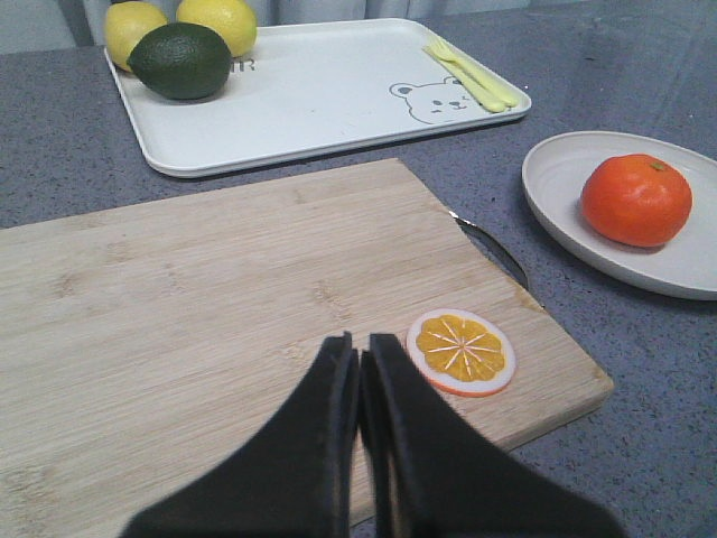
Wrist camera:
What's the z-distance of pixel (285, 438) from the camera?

~7.8 centimetres

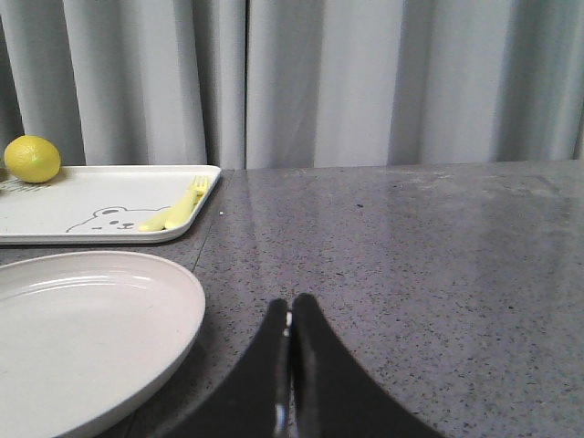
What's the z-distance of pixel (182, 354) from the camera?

~23.7 centimetres

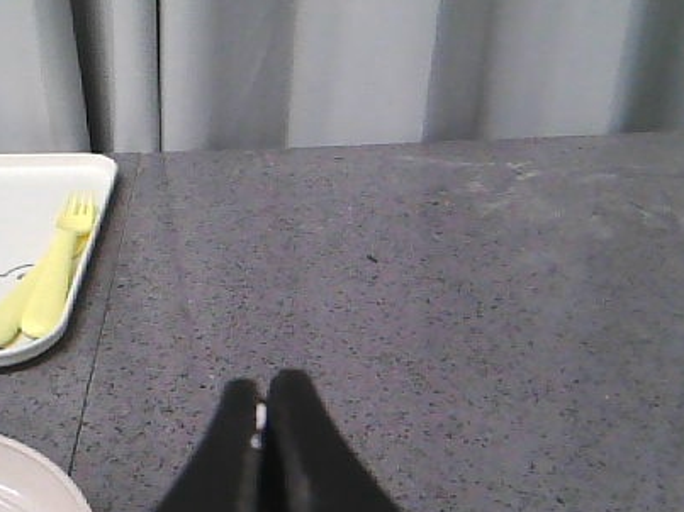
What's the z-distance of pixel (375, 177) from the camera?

~67.0 centimetres

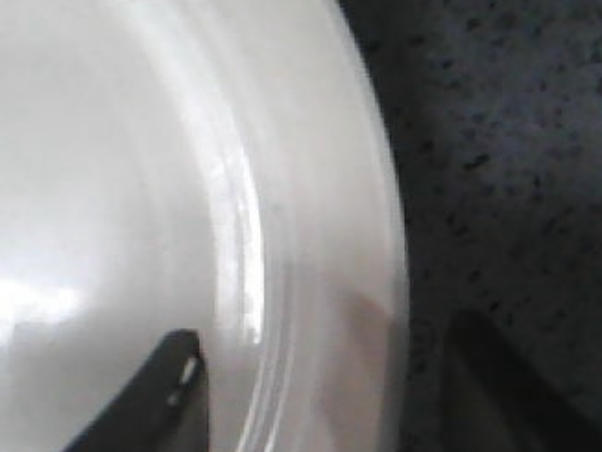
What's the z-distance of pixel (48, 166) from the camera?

~15.5 centimetres

